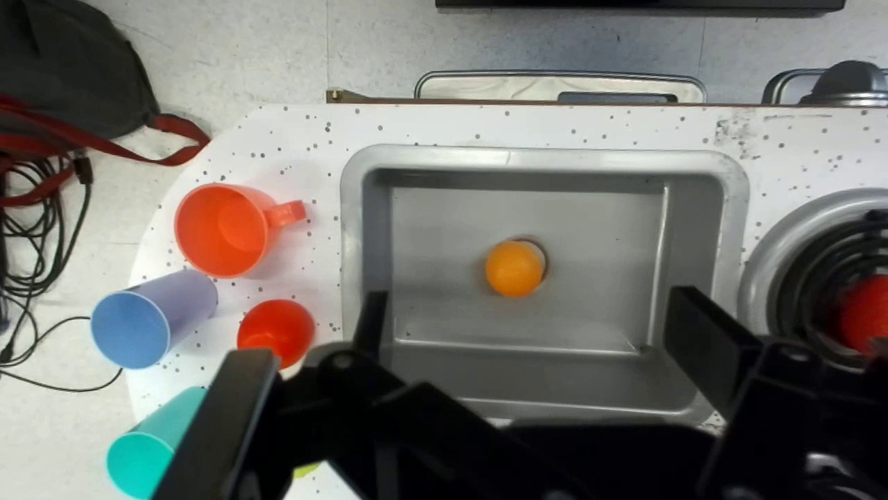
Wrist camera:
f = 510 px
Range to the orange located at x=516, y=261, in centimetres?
36.2 centimetres
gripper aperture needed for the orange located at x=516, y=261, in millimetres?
42 millimetres
